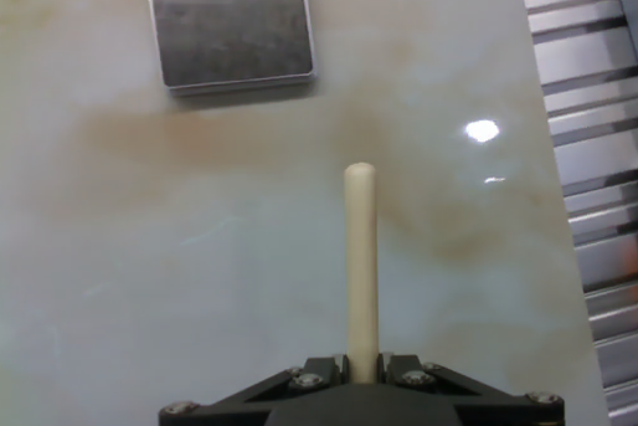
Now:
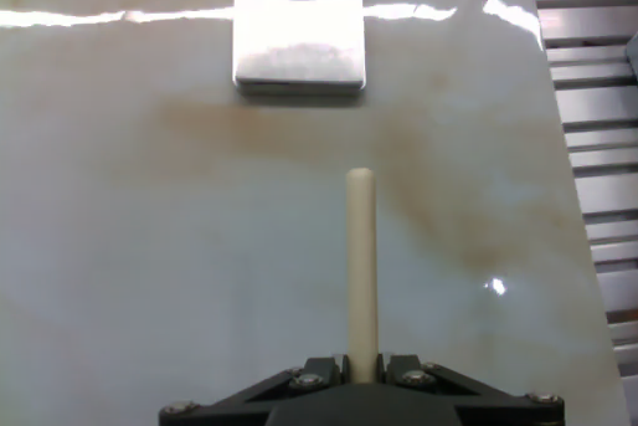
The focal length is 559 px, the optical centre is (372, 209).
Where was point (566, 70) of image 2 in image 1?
[547, 16]
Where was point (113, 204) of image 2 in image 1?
[62, 245]
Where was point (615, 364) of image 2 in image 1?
[590, 335]
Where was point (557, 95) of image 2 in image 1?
[536, 50]
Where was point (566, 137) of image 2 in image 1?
[546, 100]
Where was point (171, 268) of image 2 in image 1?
[139, 304]
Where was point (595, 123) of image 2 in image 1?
[577, 80]
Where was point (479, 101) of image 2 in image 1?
[449, 71]
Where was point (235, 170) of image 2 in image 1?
[186, 190]
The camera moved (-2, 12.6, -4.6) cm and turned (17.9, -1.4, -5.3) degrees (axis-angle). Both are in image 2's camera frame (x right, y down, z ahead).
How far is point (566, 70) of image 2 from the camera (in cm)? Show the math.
In image 1: (547, 16)
Lens distortion: small
Corrected for the turn = (547, 16) rotated by (-17.9, 1.4, 5.3) degrees = (561, 213)
Shift in y = 213 − 70 = 143 px
Pixels from centre = 213 − 209 = 4 px
Depth = (focal length × move down − pixels from centre × move ahead) / shift = (559 × 12.6 − 4 × (-4.6)) / 143 = (7043.4 − (-18.4)) / 143 = 7061.8 / 143 = 49.4 cm
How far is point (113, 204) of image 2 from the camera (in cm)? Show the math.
In image 1: (62, 245)
Lens distortion: small
Corrected for the turn = (62, 245) rotated by (-17.9, 1.4, 5.3) degrees = (50, 397)
Shift in y = 397 − 204 = 193 px
Pixels from centre = 397 − 209 = 188 px
Depth = (focal length × move down − pixels from centre × move ahead) / shift = (559 × 12.6 − 188 × (-4.6)) / 193 = (7043.4 − (-864.8)) / 193 = 7908.2 / 193 = 41.0 cm
